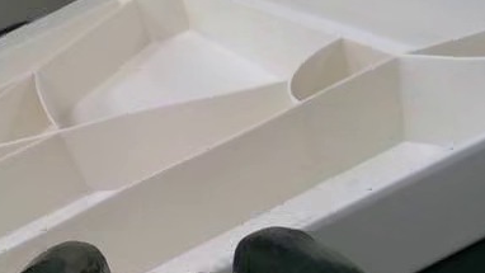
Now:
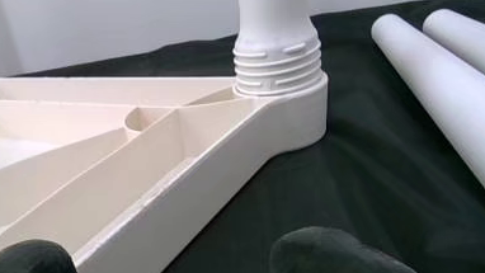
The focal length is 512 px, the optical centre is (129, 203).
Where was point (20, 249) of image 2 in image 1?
on the gripper
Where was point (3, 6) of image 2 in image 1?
out of view
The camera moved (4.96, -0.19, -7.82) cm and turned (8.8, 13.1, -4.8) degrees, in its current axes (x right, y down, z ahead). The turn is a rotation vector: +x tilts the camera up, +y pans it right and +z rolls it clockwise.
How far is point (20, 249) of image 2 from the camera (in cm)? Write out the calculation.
Match in image 1: it moves with the camera, so can't triangulate
Depth ≈ 9.3 cm
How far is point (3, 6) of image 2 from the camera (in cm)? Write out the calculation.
Match in image 1: out of view, so can't triangulate
Depth ≈ 53.7 cm
